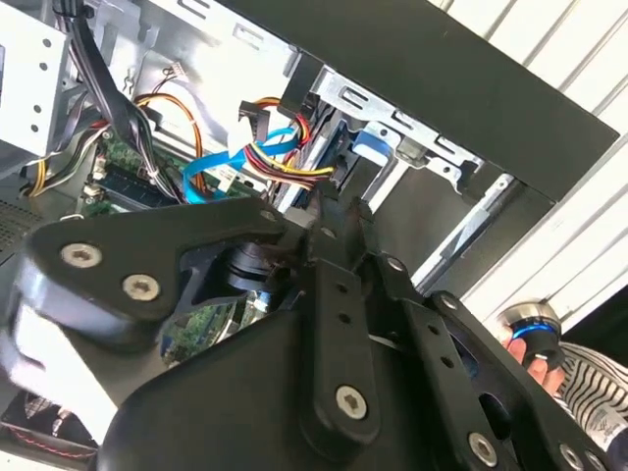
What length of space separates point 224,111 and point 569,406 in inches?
29.77

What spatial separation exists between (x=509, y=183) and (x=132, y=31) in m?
0.242

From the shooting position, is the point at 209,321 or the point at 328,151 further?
the point at 209,321

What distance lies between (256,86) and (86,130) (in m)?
0.147

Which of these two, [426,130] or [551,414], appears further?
[426,130]

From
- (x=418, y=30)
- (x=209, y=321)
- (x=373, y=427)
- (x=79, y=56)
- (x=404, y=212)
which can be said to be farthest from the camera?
(x=209, y=321)

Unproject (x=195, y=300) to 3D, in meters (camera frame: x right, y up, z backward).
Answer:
(-0.030, -0.017, -0.099)

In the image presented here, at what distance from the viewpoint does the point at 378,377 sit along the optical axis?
0.265 ft

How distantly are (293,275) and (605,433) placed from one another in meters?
0.749

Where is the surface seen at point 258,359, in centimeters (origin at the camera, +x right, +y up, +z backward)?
(-1.0, -2.3, -7.1)

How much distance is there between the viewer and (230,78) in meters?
0.317

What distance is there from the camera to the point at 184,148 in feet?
1.133

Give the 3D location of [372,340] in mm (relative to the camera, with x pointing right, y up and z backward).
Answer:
(14, -25, -91)

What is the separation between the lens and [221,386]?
0.207ft

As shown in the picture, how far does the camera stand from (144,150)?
0.263 m

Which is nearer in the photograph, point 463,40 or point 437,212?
point 463,40

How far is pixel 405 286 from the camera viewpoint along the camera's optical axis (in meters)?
0.119

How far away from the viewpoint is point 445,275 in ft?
0.652

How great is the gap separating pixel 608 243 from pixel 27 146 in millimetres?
486

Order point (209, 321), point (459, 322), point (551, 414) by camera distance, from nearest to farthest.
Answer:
point (551, 414) → point (459, 322) → point (209, 321)

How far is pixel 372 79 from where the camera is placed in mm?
150

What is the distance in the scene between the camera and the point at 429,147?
0.169m

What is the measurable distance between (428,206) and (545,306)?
0.867 feet
